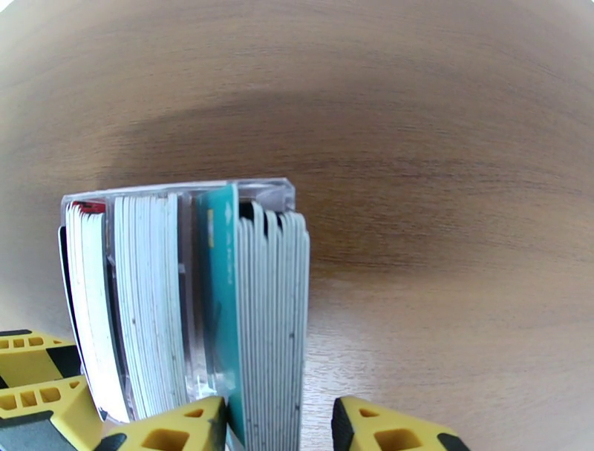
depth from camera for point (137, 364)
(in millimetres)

88 mm

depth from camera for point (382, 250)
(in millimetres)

139 mm

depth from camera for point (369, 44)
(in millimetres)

128 mm

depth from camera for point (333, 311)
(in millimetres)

144 mm

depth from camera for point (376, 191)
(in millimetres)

136 mm

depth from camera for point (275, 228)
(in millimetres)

76 mm

